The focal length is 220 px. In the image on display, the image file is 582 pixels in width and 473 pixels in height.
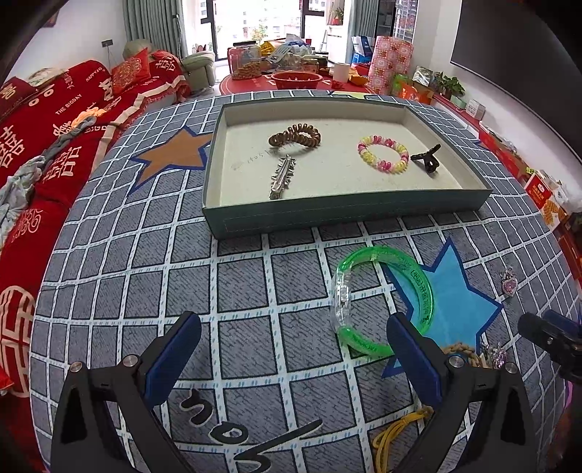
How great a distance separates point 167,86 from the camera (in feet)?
3.976

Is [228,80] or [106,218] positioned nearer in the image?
[106,218]

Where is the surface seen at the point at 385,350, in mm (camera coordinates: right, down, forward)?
(54, 60, 115)

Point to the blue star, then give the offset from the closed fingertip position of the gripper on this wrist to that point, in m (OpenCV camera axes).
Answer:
(458, 302), offset (0.131, 0.007, 0.008)

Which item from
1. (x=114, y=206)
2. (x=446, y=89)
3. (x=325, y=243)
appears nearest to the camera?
(x=325, y=243)

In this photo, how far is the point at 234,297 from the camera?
0.142m

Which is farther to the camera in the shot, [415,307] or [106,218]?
[106,218]

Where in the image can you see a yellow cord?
(403, 421)

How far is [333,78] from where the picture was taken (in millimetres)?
833

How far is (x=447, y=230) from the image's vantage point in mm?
178

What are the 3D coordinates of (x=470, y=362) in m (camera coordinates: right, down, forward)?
(0.126, 0.081, 0.107)

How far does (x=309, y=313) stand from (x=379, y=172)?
164 millimetres

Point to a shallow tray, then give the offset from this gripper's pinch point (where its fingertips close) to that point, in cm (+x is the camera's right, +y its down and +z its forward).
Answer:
(346, 213), offset (4.0, -6.2, 3.5)

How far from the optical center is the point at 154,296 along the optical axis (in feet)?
0.455

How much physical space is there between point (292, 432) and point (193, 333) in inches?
3.09

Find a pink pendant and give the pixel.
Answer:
(509, 284)

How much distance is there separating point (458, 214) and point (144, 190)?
0.343 m

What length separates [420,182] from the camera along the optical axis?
0.694 ft

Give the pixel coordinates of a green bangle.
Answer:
(424, 291)

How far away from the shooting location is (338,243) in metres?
0.167

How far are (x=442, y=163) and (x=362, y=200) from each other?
0.196 metres

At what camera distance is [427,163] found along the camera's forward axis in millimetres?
219
